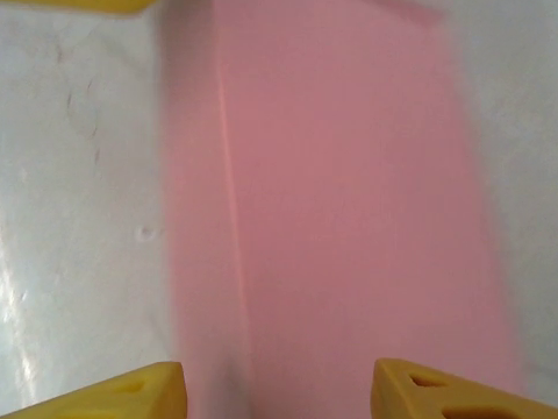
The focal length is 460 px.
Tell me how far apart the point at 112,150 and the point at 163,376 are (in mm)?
132

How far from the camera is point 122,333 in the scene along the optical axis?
0.175 m

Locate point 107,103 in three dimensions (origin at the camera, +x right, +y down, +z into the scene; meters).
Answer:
(-0.074, -0.046, 0.196)

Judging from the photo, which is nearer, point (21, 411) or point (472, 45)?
point (21, 411)

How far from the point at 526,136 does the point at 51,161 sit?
21.0cm

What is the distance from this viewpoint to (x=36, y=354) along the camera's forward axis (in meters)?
0.171

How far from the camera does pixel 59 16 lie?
0.666ft

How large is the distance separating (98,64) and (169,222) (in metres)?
0.079

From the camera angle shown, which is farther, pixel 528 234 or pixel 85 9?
pixel 528 234

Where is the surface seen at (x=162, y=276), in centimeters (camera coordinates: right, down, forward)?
(-4.7, 2.7, 18.2)

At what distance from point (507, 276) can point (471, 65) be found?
0.326ft

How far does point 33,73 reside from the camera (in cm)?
19.6

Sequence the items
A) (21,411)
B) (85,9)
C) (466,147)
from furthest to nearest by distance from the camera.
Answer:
1. (466,147)
2. (85,9)
3. (21,411)

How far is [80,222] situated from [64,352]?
0.166 ft

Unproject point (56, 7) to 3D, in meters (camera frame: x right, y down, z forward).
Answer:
(-0.046, -0.041, 0.092)

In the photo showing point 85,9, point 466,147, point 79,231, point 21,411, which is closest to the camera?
point 21,411

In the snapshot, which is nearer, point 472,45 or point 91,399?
point 91,399

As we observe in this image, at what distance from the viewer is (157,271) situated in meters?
0.182

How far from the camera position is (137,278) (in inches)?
7.11

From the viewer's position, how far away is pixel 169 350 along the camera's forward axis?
176 millimetres

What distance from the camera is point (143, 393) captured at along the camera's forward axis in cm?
7.5

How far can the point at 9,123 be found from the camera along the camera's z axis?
190mm
